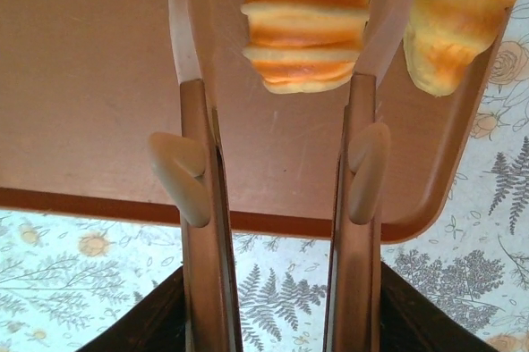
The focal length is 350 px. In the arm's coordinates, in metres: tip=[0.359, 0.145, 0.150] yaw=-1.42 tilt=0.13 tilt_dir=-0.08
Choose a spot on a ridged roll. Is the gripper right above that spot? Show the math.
Ridged roll: at (310, 17)
Going straight down, the gripper lands at: (272, 143)
Offset right in the picture ≈ 0.019 m
Offset up in the picture ≈ 0.072 m
Picture right, in the arm's axes = (cos(yaw), sin(yaw)) = (cos(-1.42), sin(-1.42)) = (0.150, -0.989)
Picture up, in the arm's axes = (-sin(yaw), cos(yaw)) = (0.989, 0.150)
Move = offset right * picture right + offset up * picture up = 0.019 * (0.150, -0.989) + 0.072 * (0.989, 0.150) = (0.074, -0.008) m
Goal = tip + move = (0.359, 0.145) + (0.074, -0.008) = (0.433, 0.137) m
Length of the move = sqrt(0.074^2 + (-0.008)^2) = 0.074 m
Lined up (within 0.02 m)? 0.074 >= 0.02, so no
